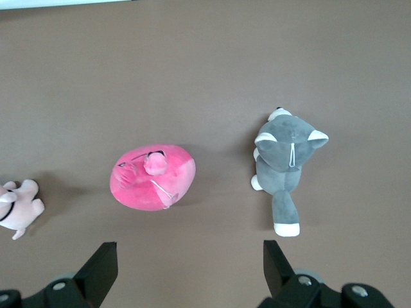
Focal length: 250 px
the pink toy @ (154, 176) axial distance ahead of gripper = 28 cm
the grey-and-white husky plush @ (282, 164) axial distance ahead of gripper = 34 cm
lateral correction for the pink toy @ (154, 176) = Left
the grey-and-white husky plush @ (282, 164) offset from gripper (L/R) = Right 17 cm
